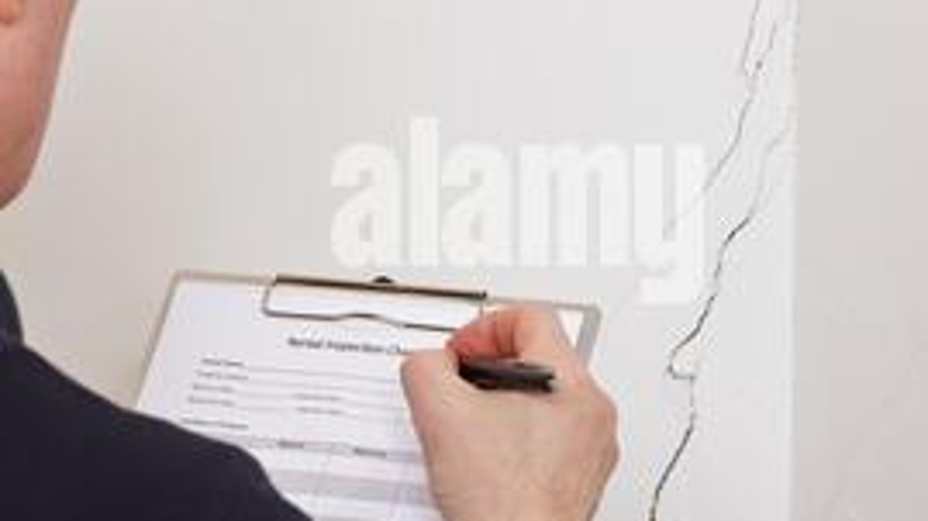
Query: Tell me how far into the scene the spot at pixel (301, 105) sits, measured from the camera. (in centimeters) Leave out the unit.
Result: 169.6
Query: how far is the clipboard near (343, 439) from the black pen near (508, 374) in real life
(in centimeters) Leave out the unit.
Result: 10.0
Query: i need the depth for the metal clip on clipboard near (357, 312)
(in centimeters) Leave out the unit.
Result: 150.2
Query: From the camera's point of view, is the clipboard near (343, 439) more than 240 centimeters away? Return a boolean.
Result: False
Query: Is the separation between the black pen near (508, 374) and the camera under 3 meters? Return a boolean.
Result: True
